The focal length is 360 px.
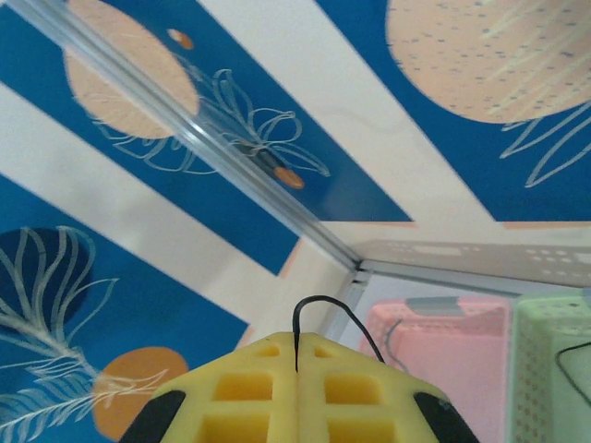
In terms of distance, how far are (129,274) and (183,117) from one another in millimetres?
282

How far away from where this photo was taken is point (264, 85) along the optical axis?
17.49 inches

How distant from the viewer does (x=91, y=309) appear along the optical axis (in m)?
0.577

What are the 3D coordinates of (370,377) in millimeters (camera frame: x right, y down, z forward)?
(15, 30, 70)

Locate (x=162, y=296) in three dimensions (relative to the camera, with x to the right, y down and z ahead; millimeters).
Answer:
(-228, 131, 632)

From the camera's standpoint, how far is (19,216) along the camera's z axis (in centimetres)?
53.0

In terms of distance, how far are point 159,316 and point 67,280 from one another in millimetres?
155

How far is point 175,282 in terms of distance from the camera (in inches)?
25.35

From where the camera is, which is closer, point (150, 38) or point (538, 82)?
point (538, 82)

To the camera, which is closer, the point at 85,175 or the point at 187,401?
the point at 187,401

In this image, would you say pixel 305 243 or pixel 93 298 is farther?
pixel 305 243

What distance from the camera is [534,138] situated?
30.7 cm

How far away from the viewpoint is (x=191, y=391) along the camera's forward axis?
0.064 m

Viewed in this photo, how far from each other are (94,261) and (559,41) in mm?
628

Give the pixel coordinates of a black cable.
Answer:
(314,298)

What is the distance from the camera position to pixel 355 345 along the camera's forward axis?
2.146 ft

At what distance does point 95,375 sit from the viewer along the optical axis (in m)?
0.578

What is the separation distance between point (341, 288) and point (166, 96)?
52.8 cm
